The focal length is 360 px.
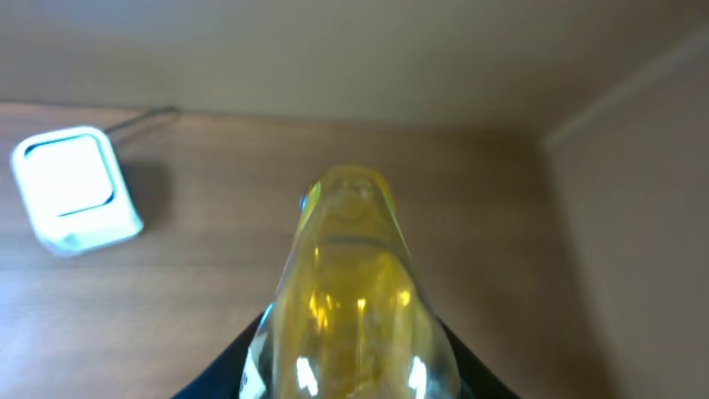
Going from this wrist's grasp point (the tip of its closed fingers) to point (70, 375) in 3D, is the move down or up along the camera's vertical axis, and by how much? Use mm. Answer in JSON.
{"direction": "down", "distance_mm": 157}

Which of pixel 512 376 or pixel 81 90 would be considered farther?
pixel 512 376

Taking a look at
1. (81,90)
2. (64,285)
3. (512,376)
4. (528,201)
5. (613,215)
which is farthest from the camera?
(528,201)

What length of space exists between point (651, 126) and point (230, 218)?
2.085 ft

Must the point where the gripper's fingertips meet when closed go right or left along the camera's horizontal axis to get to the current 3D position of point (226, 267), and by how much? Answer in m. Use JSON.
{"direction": "left", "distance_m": 0.164}

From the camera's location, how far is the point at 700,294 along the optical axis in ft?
1.599

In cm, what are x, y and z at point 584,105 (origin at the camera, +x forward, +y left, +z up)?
(60.2, -39.4, 15.6)

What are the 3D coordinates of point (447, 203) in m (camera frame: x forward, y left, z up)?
(0.612, -0.163, -0.008)

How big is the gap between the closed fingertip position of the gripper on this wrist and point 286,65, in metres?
0.426

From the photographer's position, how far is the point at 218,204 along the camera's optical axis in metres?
0.503

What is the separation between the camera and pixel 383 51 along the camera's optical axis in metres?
0.449

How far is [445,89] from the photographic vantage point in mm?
529

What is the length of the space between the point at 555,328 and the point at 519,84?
0.392 meters

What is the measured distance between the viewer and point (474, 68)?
0.492 m

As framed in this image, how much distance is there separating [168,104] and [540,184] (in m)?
0.658

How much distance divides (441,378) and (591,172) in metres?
0.694

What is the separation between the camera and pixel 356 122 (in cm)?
59.9

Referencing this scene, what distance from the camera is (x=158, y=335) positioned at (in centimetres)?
42.4

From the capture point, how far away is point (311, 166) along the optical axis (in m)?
0.566

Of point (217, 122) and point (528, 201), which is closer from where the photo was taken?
point (217, 122)

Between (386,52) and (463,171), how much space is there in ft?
0.943

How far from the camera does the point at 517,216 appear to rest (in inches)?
25.37

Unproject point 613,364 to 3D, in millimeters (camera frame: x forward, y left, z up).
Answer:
(581, -428, -271)

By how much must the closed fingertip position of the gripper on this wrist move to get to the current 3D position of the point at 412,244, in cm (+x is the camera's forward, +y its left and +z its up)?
(46.9, -9.7, -3.7)

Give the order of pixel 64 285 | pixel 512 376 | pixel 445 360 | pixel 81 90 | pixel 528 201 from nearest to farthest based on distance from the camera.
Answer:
pixel 445 360 < pixel 64 285 < pixel 81 90 < pixel 512 376 < pixel 528 201

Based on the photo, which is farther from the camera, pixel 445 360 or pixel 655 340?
pixel 655 340

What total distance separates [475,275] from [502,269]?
54mm
